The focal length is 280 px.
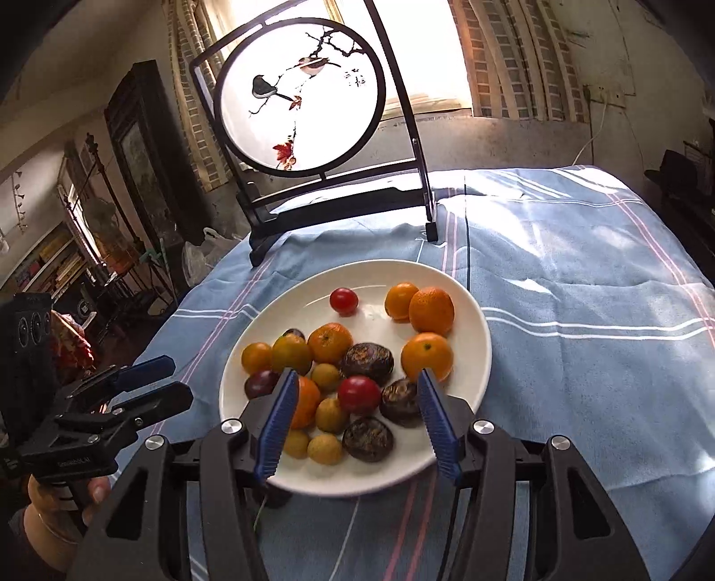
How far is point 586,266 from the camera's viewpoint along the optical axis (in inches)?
9.97

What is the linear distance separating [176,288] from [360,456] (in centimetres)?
188.8

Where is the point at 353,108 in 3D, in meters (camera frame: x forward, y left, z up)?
(0.356, 0.009, 0.310)

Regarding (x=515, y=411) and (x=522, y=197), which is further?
(x=522, y=197)

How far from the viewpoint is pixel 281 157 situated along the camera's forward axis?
1.387ft

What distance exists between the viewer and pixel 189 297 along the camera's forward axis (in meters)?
0.473

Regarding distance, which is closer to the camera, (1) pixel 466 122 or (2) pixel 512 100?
(2) pixel 512 100

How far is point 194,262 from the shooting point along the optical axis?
3.741 feet

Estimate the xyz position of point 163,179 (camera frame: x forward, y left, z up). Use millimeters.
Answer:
(1135, 1094, 697)

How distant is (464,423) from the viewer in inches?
3.16

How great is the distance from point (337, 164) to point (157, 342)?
17.77 inches

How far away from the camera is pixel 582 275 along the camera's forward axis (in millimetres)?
248

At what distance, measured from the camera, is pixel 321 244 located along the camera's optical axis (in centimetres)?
47.8

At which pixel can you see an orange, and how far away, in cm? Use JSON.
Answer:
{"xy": [426, 355], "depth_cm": 19.1}

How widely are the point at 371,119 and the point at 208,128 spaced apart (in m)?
1.039

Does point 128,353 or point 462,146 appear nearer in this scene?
point 462,146

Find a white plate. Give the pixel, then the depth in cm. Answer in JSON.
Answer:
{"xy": [473, 357], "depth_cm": 19.8}

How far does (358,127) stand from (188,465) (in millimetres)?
462

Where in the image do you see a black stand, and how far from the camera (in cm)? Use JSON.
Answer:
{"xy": [339, 201], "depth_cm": 47.0}

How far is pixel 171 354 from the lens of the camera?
36.8 centimetres
